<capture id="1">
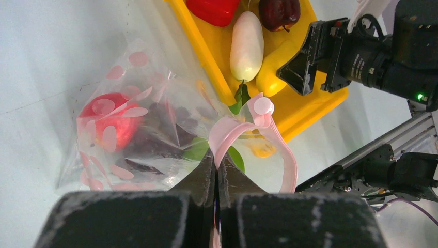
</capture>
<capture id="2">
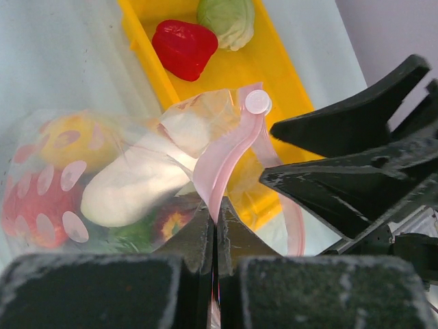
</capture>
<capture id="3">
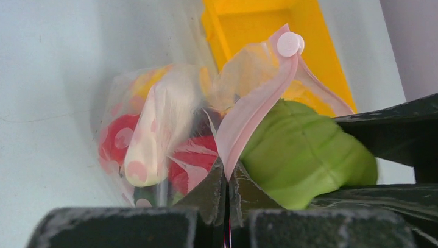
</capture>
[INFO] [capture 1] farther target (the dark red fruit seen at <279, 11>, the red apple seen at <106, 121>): dark red fruit
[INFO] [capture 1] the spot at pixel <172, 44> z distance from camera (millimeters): 383
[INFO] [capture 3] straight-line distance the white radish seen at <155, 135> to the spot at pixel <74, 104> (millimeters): 182
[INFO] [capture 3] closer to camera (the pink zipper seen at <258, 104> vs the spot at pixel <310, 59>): pink zipper seen at <258, 104>
